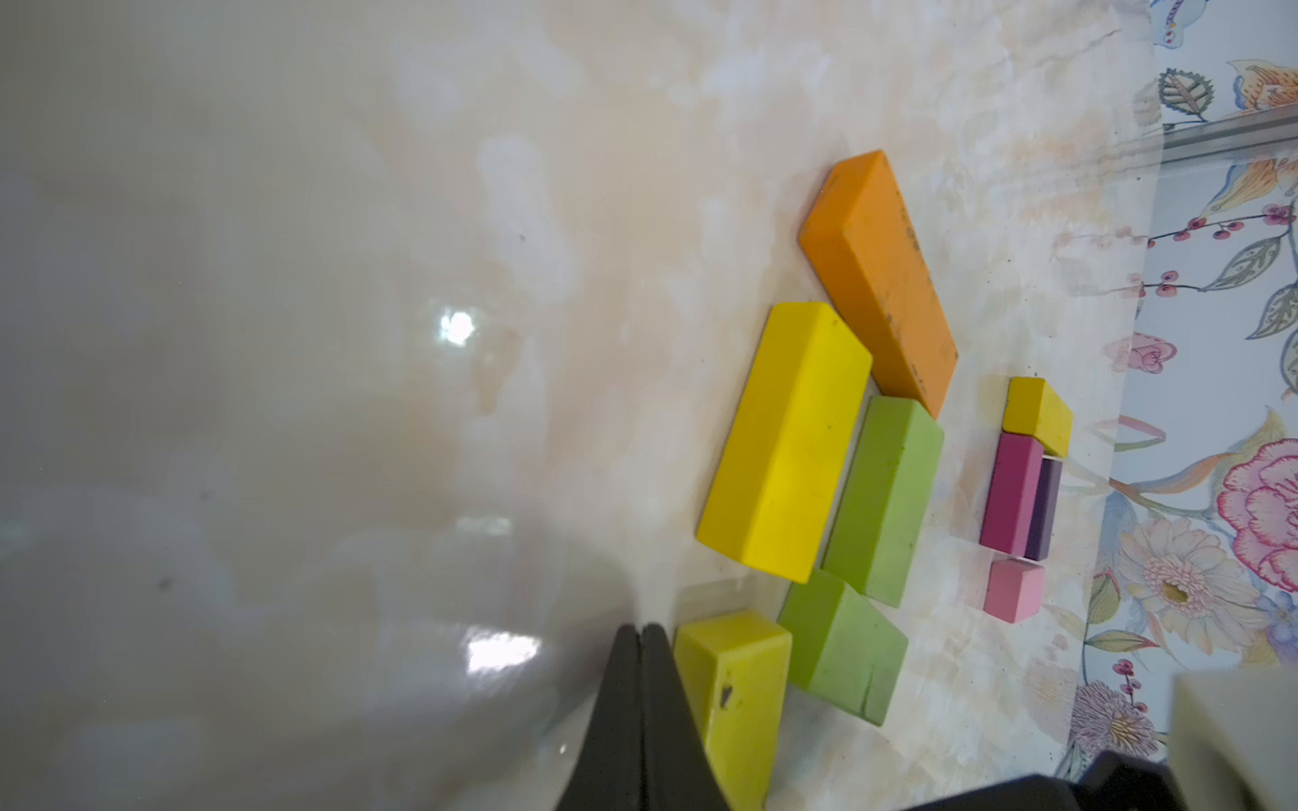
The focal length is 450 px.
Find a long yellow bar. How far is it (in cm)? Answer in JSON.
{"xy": [786, 434], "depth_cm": 10.2}
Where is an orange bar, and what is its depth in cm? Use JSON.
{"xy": [877, 281], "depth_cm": 12.2}
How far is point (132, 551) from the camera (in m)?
0.051
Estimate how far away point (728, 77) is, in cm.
10.0
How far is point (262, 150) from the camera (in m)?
0.055
